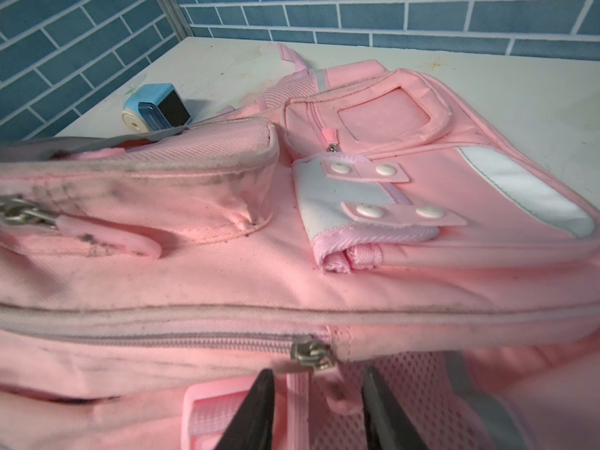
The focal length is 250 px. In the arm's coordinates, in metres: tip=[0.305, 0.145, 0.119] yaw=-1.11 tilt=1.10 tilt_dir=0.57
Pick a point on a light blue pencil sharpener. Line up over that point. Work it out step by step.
Light blue pencil sharpener: pixel (153, 110)
Going straight down, the gripper lands at: (312, 377)
Offset right in the image: about -0.259 m
Offset up in the image: about 0.348 m
Image right, in the arm's axes = (cos(yaw), sin(yaw)) = (cos(-1.11), sin(-1.11)) = (0.445, -0.896)
Image up, in the arm's axes = (-sin(yaw), cos(yaw)) = (0.896, 0.445)
Move = offset right * image right + offset up * image up = -0.259 * (0.445, -0.896) + 0.348 * (0.896, 0.445) = (0.197, 0.387) m
Target = tip + move = (0.305, 0.145) + (0.197, 0.387) = (0.502, 0.532) m
Distance to move = sqrt(0.197^2 + 0.387^2) = 0.434 m
Already lined up (within 0.02 m)? 0.434 >= 0.02, so no
